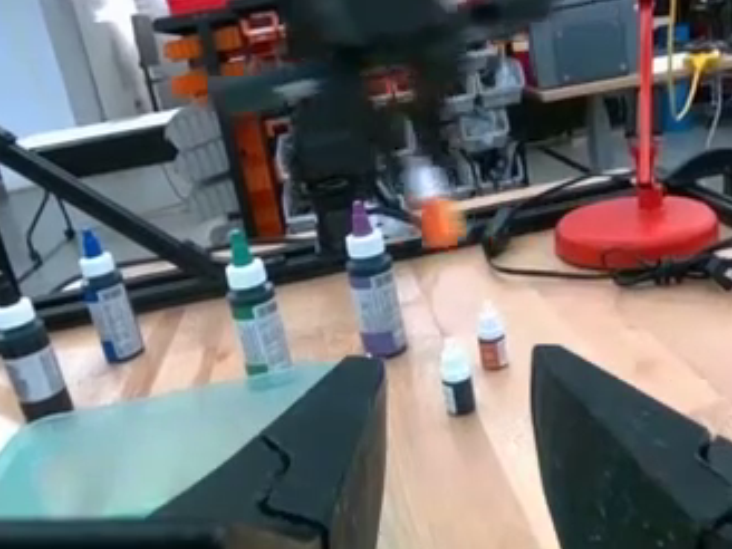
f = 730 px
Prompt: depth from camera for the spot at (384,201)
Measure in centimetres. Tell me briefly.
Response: The range from the camera to the spot at (384,201) is 77.1 cm.

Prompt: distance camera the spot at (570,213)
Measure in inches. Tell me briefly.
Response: In camera coordinates, the spot at (570,213) has a depth of 27.7 in.

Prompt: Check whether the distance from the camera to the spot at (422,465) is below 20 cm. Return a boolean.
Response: false

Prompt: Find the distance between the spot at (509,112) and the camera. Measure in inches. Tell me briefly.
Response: The distance between the lens and the spot at (509,112) is 89.1 in.

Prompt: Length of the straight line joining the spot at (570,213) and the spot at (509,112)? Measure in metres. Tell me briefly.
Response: The spot at (570,213) and the spot at (509,112) sit about 1.646 m from each other.

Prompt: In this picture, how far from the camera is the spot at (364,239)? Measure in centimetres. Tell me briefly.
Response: The distance from the camera to the spot at (364,239) is 53.3 cm.

